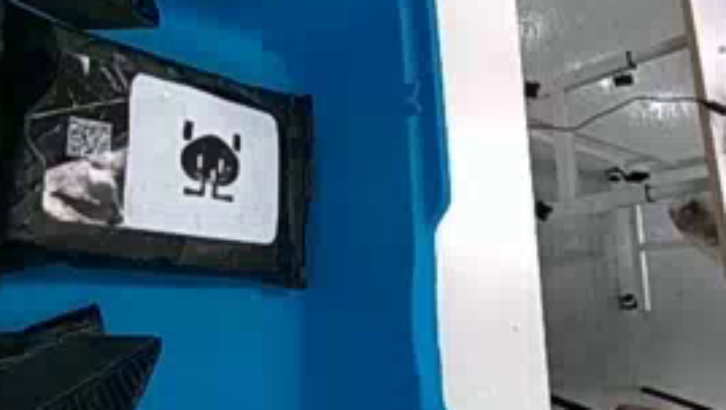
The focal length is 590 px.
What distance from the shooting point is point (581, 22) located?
7.229 ft

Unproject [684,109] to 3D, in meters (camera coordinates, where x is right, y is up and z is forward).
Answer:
(1.554, 0.464, 2.790)

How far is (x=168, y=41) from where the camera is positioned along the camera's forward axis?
0.253 meters

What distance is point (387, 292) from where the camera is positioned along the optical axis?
240mm

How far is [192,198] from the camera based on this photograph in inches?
8.65

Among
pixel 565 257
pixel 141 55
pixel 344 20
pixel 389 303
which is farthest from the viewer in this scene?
pixel 565 257

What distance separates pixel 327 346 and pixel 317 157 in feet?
0.285

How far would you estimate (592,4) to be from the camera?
90.49 inches

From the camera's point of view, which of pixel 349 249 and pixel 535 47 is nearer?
pixel 349 249

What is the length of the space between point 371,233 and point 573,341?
1740 millimetres

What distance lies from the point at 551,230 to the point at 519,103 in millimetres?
1487

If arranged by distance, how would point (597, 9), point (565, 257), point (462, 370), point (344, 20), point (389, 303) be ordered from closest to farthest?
1. point (389, 303)
2. point (344, 20)
3. point (462, 370)
4. point (565, 257)
5. point (597, 9)

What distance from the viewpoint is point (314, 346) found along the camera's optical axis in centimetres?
26.3

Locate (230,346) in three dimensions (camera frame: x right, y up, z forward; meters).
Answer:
(-0.055, -0.059, 0.247)

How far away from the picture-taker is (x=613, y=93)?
2.310m

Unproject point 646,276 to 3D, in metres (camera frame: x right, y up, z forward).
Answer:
(0.995, -0.251, 2.056)

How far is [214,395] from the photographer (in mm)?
240

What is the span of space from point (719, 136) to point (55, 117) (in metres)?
0.955

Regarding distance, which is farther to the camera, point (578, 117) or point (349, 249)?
point (578, 117)

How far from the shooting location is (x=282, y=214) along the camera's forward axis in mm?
253

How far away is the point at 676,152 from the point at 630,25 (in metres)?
0.618

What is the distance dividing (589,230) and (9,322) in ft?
6.550
